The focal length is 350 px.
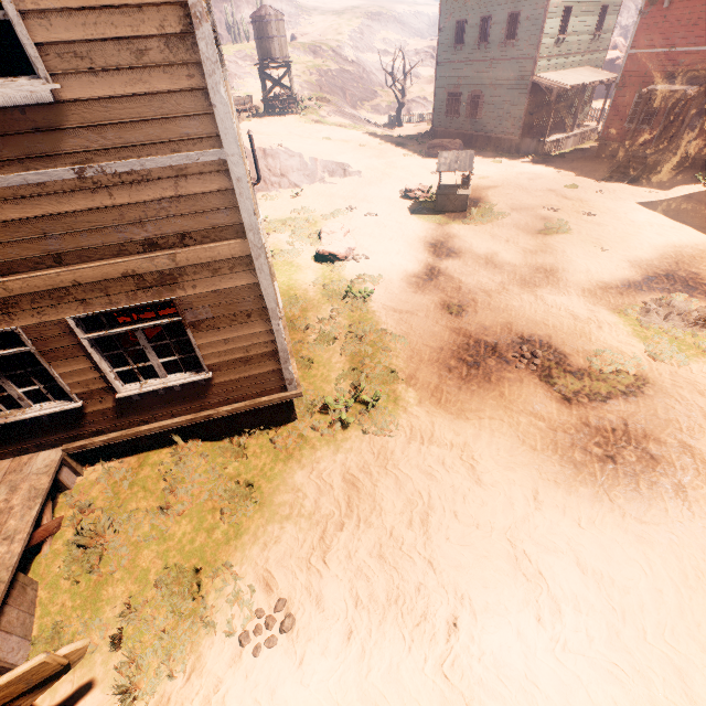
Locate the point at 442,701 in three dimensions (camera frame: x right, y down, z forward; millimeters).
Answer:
(1048, 4055, 4113)

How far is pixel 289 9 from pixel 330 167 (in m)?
65.0

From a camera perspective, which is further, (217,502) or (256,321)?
(217,502)

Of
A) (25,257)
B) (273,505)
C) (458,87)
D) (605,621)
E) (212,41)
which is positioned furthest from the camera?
(458,87)

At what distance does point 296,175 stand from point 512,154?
14725mm

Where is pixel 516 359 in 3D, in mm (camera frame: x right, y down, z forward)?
(3923, 145, 8453)

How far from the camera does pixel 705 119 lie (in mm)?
16656

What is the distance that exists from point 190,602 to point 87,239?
16.4 feet

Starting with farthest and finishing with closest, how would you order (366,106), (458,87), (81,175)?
(366,106), (458,87), (81,175)

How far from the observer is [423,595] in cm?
492

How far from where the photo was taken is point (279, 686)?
14.1 feet

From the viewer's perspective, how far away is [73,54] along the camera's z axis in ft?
10.9

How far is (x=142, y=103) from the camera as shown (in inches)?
144

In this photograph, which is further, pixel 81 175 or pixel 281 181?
pixel 281 181

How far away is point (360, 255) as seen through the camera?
1338 centimetres

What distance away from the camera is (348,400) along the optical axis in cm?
760

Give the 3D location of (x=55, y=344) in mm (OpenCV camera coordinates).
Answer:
(-4171, -116, 4953)

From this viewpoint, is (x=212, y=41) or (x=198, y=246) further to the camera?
(x=198, y=246)

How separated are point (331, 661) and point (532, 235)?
14.3 meters

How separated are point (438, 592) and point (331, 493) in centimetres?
218

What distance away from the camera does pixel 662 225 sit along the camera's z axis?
44.1 ft

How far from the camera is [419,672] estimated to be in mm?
4305

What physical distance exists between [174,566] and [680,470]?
844cm
